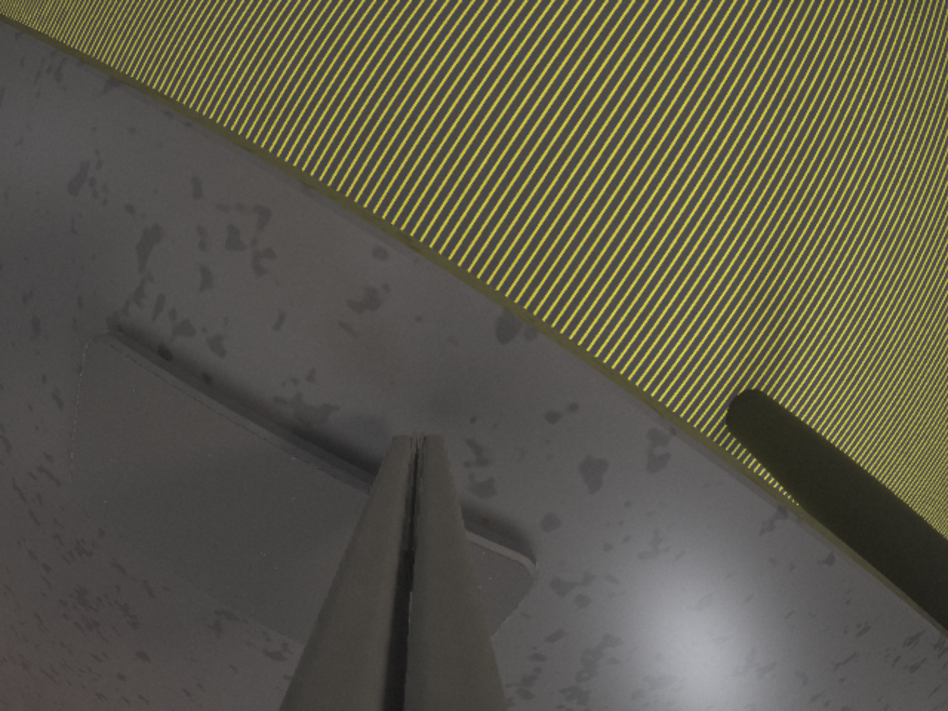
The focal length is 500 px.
[request] Is the spot at pixel (110,179) rightward of where the gripper currently is? Reply YES or NO.
[reply] NO
[request] Up or down in my own frame, to aim at the spot at pixel (110,179)? Reply in plain English.
[reply] For the jaws to point directly at the spot at pixel (110,179), the camera frame direction is up.
[request] tool tip to the spot at pixel (517,328), distance please
Give it in cm. Reply in plain English.
[reply] Distance from the claw tips to the spot at pixel (517,328) is estimated at 3.8 cm.
